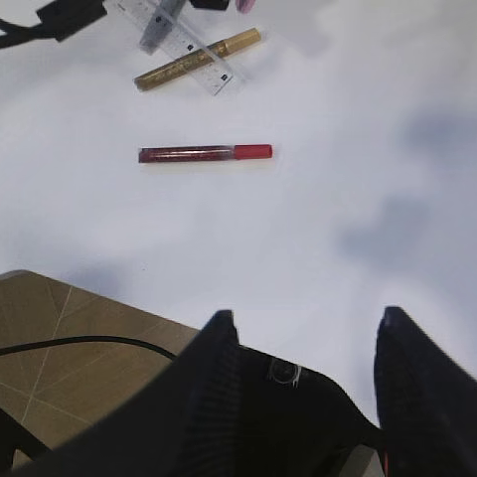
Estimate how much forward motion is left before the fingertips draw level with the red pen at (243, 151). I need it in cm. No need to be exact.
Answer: 32cm
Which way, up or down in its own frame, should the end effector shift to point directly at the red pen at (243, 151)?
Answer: Down
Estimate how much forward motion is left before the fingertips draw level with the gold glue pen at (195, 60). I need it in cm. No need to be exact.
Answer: 39cm
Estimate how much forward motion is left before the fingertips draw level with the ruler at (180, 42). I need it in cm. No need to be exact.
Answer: 41cm
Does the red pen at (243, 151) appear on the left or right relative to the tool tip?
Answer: Left
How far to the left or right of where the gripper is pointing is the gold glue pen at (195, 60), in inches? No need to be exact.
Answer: 4in left
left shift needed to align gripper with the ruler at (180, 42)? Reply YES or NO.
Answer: YES
